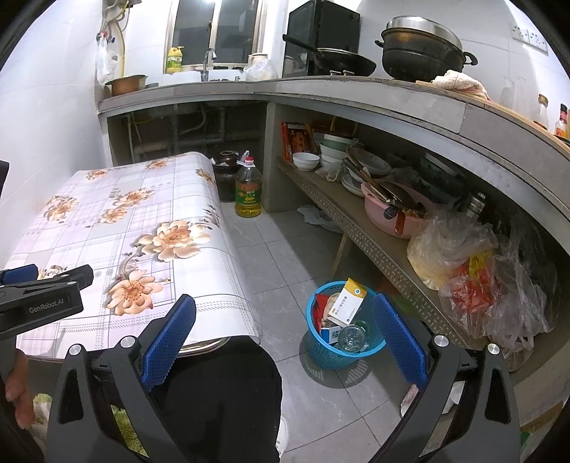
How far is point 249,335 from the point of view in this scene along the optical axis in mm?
232

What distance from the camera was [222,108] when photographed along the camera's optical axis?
127.6cm

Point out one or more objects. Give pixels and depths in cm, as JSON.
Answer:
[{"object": "blue plastic basket", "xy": [344, 351], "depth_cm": 47.0}]

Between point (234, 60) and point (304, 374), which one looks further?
point (234, 60)

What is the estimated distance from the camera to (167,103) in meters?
0.95

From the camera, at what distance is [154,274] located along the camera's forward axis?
0.28 meters

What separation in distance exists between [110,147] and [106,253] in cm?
113.0

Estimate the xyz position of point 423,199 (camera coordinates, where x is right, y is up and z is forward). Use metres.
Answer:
(0.496, 0.125, 0.648)

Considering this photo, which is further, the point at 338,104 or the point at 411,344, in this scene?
the point at 338,104

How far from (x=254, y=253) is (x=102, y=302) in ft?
2.77

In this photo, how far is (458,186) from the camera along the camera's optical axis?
0.59m

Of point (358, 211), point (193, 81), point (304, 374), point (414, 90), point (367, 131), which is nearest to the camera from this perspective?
point (414, 90)

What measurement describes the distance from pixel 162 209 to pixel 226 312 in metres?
0.30

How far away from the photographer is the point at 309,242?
1153mm

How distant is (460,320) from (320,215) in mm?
1025

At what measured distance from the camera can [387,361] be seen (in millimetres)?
627

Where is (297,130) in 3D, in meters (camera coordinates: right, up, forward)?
(0.082, 0.552, 1.059)

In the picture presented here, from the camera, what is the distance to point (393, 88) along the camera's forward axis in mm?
314
